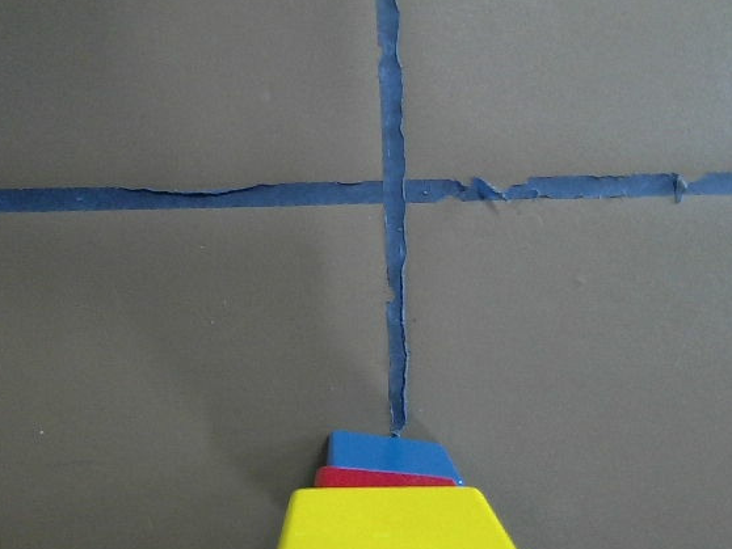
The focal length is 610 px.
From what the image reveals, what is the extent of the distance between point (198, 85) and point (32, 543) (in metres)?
0.210

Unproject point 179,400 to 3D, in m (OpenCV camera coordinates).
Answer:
(-0.081, 0.054, 0.260)

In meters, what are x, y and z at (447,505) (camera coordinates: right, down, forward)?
(0.021, 0.059, 0.156)

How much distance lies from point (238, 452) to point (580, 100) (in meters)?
0.214

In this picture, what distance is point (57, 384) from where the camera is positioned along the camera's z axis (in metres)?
0.257

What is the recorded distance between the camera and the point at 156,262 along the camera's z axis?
0.259m

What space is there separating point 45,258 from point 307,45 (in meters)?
0.144

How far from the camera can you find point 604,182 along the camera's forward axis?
271 millimetres

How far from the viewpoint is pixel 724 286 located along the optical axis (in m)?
0.275

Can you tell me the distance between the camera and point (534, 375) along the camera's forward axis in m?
0.270

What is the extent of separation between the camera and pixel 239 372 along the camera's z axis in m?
0.262

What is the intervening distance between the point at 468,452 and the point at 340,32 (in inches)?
7.51

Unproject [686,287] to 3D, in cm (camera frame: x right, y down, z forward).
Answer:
(14.2, 0.6, 27.4)

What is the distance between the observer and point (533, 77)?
10.57 inches

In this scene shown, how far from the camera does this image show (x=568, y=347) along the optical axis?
0.888 ft

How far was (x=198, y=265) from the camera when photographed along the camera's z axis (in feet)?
0.854

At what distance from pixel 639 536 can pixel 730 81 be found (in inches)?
8.10

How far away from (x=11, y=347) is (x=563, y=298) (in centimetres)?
23.9
